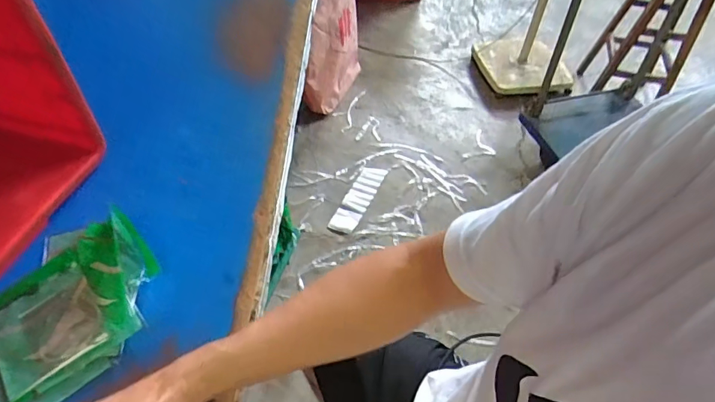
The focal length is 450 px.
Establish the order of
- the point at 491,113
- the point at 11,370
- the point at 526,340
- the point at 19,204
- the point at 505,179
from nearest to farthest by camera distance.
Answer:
the point at 526,340 → the point at 11,370 → the point at 19,204 → the point at 505,179 → the point at 491,113

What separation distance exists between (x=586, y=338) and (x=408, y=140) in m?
1.47

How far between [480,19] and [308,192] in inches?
46.97

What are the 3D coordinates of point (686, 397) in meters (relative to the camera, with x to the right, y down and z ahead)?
(0.147, 0.088, 0.203)

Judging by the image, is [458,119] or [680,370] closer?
[680,370]

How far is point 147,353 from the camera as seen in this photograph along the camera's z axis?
1.528ft

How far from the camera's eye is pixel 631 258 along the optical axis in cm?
25.1

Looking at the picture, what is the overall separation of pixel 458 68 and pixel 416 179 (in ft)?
2.22

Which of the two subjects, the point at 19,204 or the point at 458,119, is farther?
the point at 458,119

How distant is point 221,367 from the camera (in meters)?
0.38

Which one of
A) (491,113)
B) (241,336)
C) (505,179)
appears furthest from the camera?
(491,113)

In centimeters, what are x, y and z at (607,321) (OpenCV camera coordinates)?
(14.1, 6.8, 25.6)

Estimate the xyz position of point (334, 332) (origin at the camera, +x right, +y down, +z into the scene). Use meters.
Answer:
(-0.020, 0.117, 0.404)

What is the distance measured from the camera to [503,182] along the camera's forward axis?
1.58 m

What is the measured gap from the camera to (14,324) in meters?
0.47

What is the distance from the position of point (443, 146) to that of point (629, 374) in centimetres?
149.6

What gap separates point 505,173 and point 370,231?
531mm

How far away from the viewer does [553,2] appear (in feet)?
5.73

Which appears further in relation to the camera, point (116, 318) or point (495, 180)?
point (495, 180)

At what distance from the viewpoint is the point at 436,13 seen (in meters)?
2.26

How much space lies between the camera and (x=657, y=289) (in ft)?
0.77

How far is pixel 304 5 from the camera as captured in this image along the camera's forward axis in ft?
3.07
